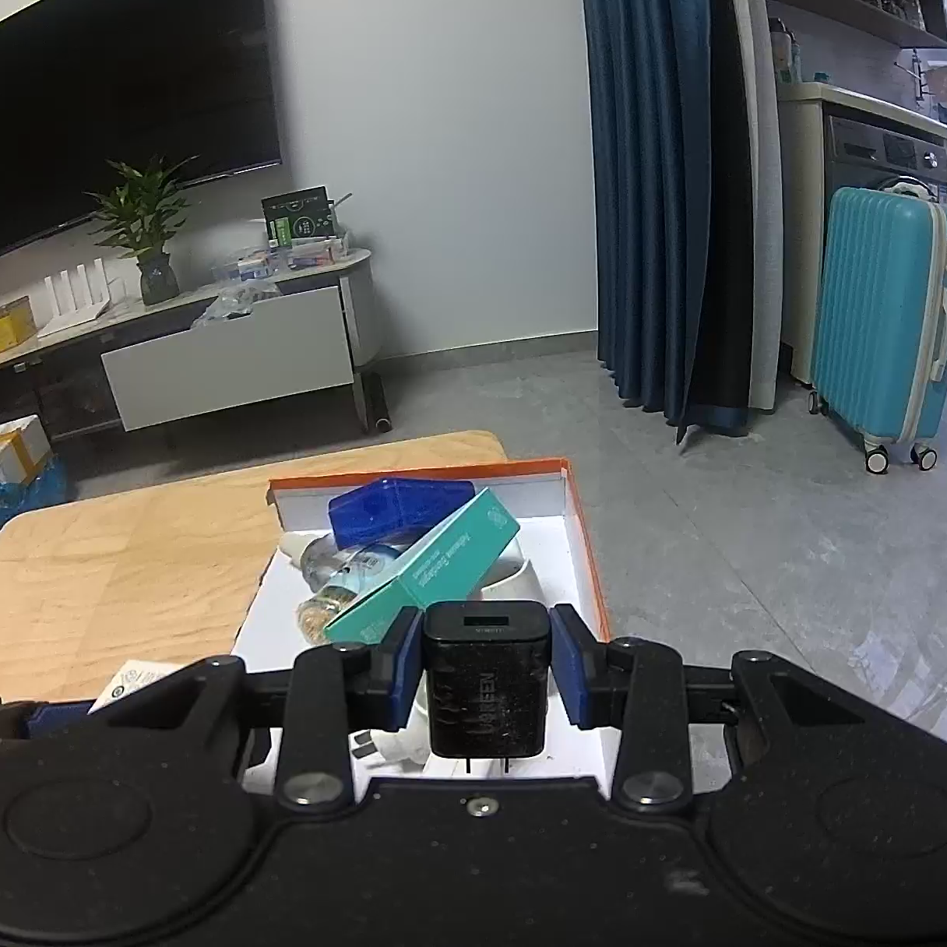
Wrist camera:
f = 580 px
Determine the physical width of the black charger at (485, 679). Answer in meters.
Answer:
Around 0.026 m
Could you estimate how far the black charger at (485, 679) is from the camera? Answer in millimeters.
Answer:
Around 119 mm
